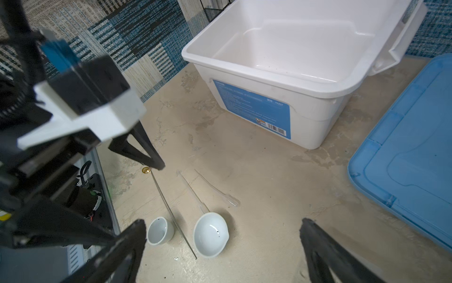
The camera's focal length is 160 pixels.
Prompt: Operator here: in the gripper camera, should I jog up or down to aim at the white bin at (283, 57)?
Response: up

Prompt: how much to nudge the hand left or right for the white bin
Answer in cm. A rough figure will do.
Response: right 17

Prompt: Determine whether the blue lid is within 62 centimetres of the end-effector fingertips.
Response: yes

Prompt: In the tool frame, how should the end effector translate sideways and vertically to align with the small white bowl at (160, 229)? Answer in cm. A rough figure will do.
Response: left 13; down 21

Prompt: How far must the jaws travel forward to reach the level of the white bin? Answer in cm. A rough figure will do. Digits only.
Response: 41

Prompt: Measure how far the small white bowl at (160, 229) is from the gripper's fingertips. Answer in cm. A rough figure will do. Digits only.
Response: 29

